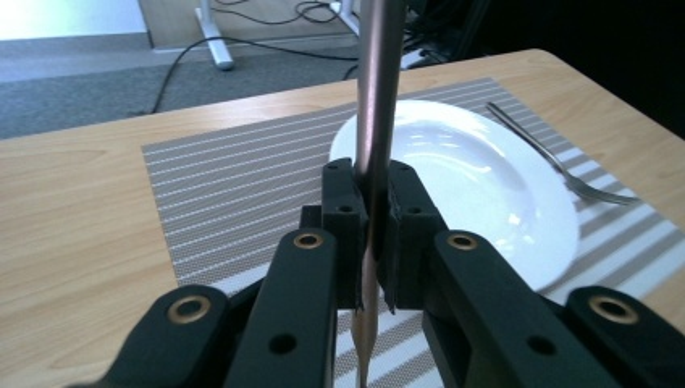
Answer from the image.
Along the camera's viewing axis, how much farther is the spot at pixel (635,49) than the spot at pixel (603,248)? (Unit: m) Round it. Tell me briefly.
Answer: Close to 0.74 meters.
What is the true 3D distance from the spot at pixel (299,78) to the spot at pixel (42,16)? (Unit: m) Round it. Tell me briefly.
Answer: Estimated: 1.00 meters.
How far is the spot at pixel (134,78) away from the spot at pixel (374,63)? (Unit: m) Round it. Answer in a sentence.
Answer: My estimate is 1.60 meters.
Does the spot at pixel (299,78) or the spot at pixel (374,63) sit farther from the camera? Answer in a sentence.
Answer: It would be the spot at pixel (299,78).
How far into the scene is the spot at pixel (277,110), counting from the camera? (Unit: m) Round it. Tell me briefly.
Answer: Estimated at 0.37 meters.
